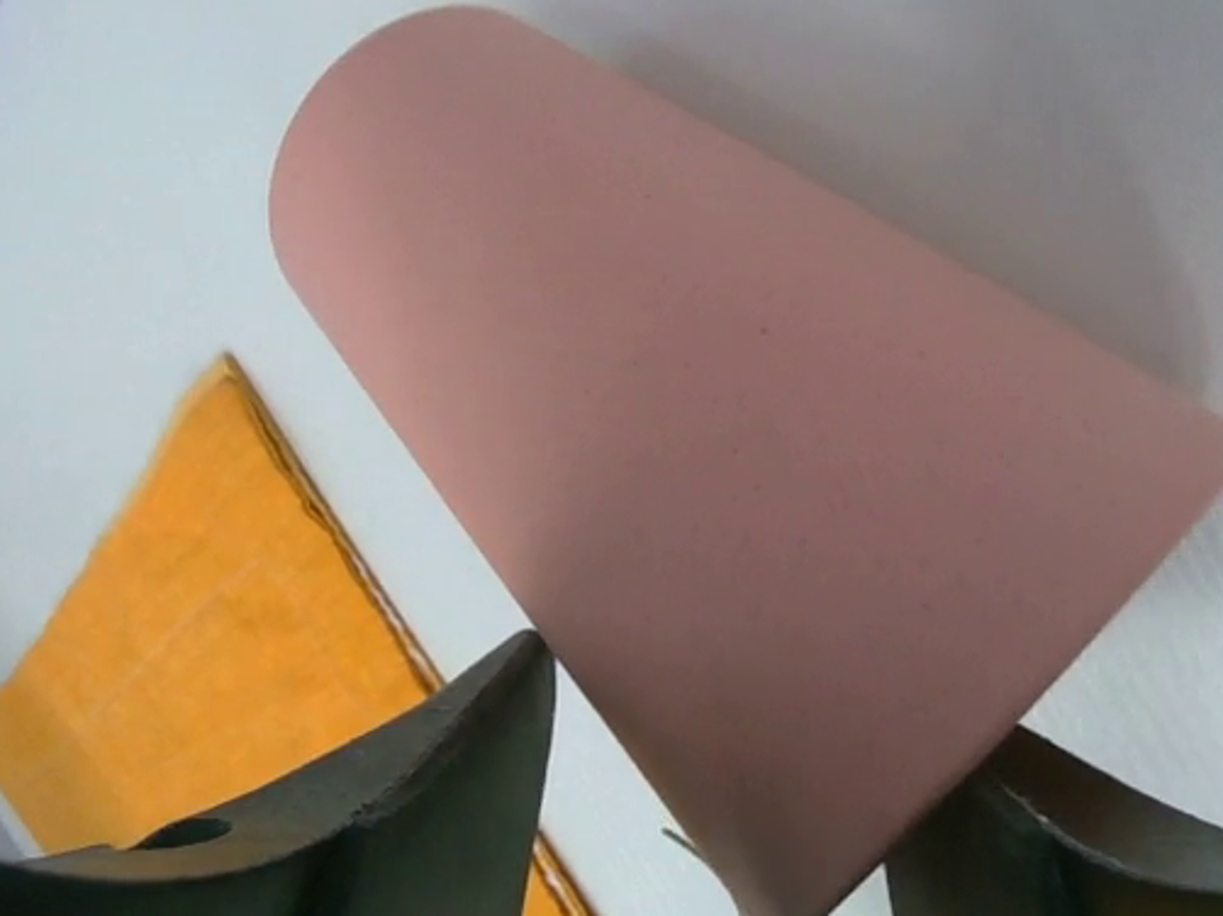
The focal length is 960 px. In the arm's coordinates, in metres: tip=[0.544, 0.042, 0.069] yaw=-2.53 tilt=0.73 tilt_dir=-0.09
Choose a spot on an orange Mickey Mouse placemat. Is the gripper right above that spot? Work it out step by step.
Orange Mickey Mouse placemat: pixel (225, 602)
Where the gripper would land: (837, 544)
Offset right in the picture: about -0.238 m
Offset up in the picture: about -0.089 m
Picture right, in the arm's axes = (cos(yaw), sin(yaw)) = (cos(-2.53), sin(-2.53)) = (-0.819, -0.574)
Picture up, in the arm's axes = (-sin(yaw), cos(yaw)) = (0.574, -0.819)
Move = offset right * picture right + offset up * picture up = -0.238 * (-0.819, -0.574) + (-0.089) * (0.574, -0.819) = (0.144, 0.210) m
Goal = tip + move = (0.544, 0.042) + (0.144, 0.210) = (0.688, 0.252) m
Distance to move = sqrt(0.144^2 + 0.210^2) = 0.255 m
Lined up (within 0.02 m)? 0.255 >= 0.02, so no
